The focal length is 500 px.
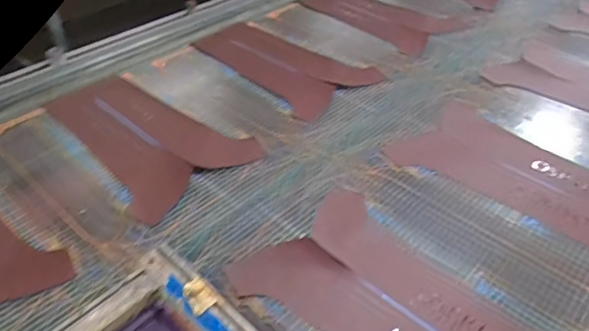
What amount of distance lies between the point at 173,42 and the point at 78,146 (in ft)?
1.318

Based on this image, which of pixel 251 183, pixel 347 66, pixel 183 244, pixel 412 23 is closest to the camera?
pixel 183 244

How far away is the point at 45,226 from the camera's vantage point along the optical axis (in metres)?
0.768

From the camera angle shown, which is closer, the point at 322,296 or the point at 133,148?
the point at 322,296

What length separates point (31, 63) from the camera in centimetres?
107.1

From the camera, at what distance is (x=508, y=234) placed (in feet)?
2.502

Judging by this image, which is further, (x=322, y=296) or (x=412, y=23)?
(x=412, y=23)

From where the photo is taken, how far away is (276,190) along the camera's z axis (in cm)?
84.6

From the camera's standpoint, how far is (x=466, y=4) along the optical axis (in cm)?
140.9

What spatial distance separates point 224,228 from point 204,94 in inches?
16.04

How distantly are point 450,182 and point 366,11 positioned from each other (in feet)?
2.241

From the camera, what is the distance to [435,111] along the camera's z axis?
1.015 meters

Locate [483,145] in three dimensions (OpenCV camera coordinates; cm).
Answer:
(35.2, -3.7, 92.9)

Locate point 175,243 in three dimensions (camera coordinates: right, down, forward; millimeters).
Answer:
(-179, 117, 750)

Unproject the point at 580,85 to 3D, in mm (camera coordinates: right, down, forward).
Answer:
(628, -175, 1097)

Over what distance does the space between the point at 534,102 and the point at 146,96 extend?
80.8 cm

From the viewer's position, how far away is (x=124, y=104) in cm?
101.6

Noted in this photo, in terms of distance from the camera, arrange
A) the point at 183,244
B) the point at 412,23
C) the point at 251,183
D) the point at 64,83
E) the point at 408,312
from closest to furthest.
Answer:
the point at 408,312, the point at 183,244, the point at 251,183, the point at 64,83, the point at 412,23

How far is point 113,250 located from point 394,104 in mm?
611

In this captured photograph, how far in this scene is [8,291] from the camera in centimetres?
66.9

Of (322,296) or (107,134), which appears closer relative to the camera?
(322,296)

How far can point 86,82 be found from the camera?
42.51 inches

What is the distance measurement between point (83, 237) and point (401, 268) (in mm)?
478
